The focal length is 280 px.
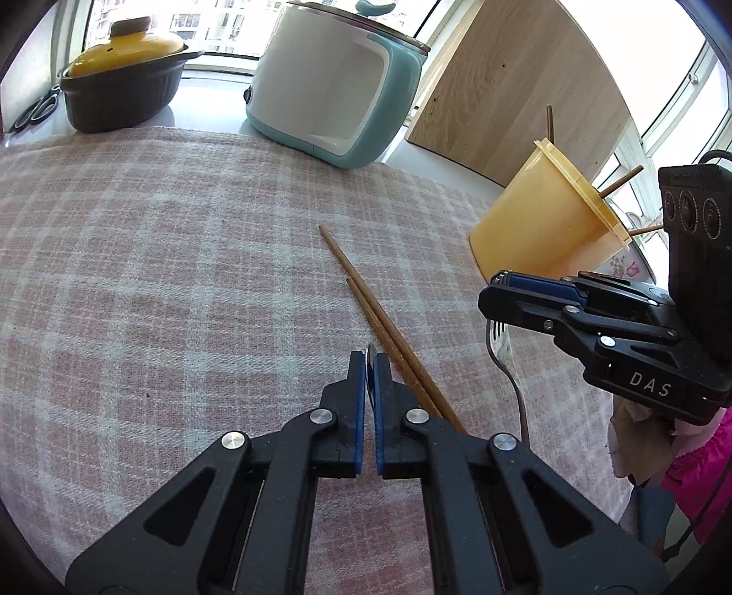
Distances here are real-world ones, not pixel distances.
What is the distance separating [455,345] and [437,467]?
15.2 cm

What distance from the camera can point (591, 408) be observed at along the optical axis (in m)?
0.243

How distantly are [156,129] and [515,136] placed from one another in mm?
559

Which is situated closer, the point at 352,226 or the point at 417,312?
the point at 417,312

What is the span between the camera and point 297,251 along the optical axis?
7.32 inches

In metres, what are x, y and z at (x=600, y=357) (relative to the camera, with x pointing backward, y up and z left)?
(-0.077, -0.026, -0.089)

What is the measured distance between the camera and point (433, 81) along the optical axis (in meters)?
0.341

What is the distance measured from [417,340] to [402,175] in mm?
212

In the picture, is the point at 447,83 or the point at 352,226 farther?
the point at 447,83

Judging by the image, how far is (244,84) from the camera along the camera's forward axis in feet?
1.036

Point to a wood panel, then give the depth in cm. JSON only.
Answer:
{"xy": [517, 83], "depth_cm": 33.7}

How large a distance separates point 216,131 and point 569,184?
32.8cm

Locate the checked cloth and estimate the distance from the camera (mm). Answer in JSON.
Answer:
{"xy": [160, 275], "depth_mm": 132}

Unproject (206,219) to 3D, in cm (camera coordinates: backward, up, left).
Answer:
(-16.5, 4.7, 10.9)

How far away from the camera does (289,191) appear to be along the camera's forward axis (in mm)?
215

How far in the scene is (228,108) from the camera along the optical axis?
0.262 m

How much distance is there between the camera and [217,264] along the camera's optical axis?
15.3cm

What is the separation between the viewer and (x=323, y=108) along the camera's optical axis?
214mm

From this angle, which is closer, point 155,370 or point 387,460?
point 387,460
